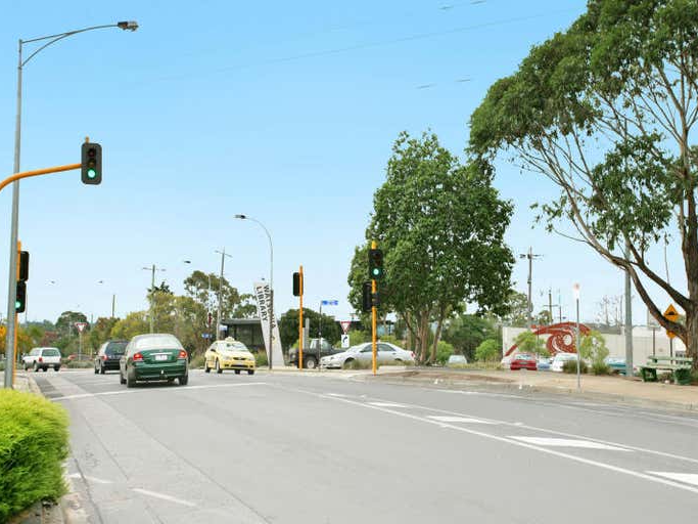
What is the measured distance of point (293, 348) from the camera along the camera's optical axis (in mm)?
58614

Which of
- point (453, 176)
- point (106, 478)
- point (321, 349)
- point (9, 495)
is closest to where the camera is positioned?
point (9, 495)

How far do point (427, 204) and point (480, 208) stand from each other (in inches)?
95.0

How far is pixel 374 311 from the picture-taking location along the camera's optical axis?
31.5 meters

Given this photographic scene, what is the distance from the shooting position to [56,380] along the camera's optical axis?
32.4 metres

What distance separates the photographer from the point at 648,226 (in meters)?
23.5

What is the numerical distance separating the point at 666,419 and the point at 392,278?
72.1ft

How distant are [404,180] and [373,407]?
78.4 feet

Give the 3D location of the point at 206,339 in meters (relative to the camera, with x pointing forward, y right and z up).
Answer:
(79.10, -13.60, -7.39)

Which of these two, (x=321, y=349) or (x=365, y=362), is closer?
(x=365, y=362)

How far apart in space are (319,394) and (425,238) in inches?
699

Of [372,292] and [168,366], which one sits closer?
[168,366]

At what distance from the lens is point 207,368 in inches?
1492

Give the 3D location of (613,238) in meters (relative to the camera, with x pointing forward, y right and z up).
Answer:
(24.84, 7.91, 0.69)

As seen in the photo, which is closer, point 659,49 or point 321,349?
point 659,49

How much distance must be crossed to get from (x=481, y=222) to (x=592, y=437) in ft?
86.8

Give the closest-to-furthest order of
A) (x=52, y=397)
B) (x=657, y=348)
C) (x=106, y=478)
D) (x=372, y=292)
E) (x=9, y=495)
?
(x=9, y=495) → (x=106, y=478) → (x=52, y=397) → (x=372, y=292) → (x=657, y=348)

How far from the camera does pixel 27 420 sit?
5868mm

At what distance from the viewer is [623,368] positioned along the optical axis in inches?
1850

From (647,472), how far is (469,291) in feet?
99.5

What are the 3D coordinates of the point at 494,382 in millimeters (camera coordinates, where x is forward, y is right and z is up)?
(24944, 4364, -3611)

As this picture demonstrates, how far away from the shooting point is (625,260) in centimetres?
2645

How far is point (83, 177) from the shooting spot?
1893 cm
